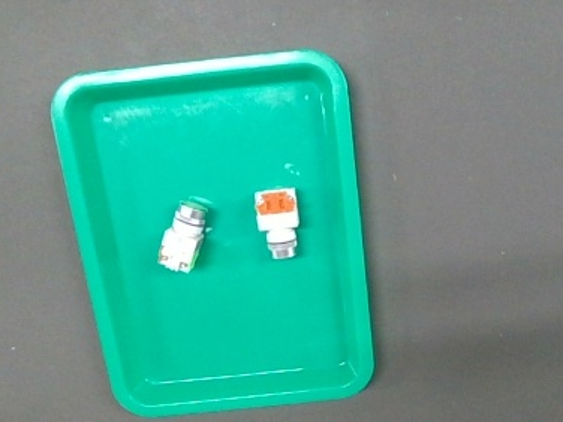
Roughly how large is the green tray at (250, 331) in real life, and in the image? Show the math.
True size ~ 33.1 cm
Edges: (195, 61), (232, 408)
Apparent size = sqrt((232 - 195)**2 + (408 - 61)**2) = 349 px
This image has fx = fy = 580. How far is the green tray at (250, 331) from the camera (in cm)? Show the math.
Depth = focal length * true size / apparent size = 580 * 33.1 / 349 = 55.0 cm
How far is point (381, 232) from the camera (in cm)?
57.1
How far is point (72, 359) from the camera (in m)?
0.60
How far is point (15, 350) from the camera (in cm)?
59.7
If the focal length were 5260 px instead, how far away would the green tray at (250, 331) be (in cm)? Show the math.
Depth = focal length * true size / apparent size = 5260 * 33.1 / 349 = 498.9 cm
